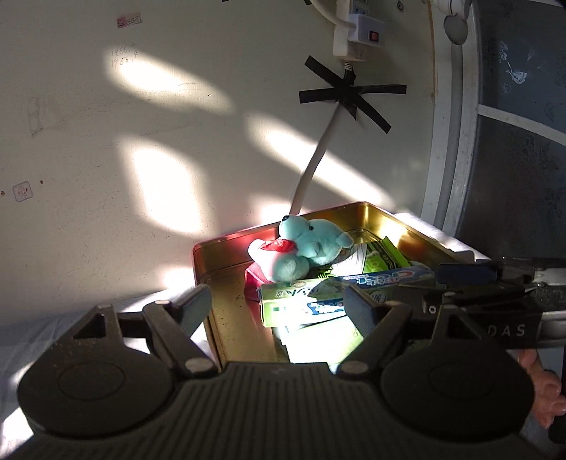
Input: How distant is the power strip near x=357, y=35 from the spot at pixel x=308, y=39? [m]
Output: 0.076 metres.
Input: How distant is the teal plush toy near x=311, y=247 from the spot at pixel x=491, y=157? [m]
Output: 0.467 metres.
Input: How distant is the spot at pixel x=431, y=274 from the gold metal tin near x=219, y=247? [m]
Output: 0.288 metres.
Input: How distant is the spot at pixel x=278, y=64 from the spot at pixel x=184, y=207? [m]
Output: 0.232 metres.
Input: How distant is the spot at pixel x=282, y=158 from the spot at pixel x=322, y=11? [m]
Output: 0.214 metres.
Input: Camera-to-power strip near x=357, y=35 range? [m]
Output: 0.256 metres.
Input: What distance is the spot at pixel x=278, y=64 from the camera at? [m]
Output: 0.304 metres.
Input: Depth of the teal plush toy near x=311, y=247 from the viewer? [m]
Output: 0.281 metres.
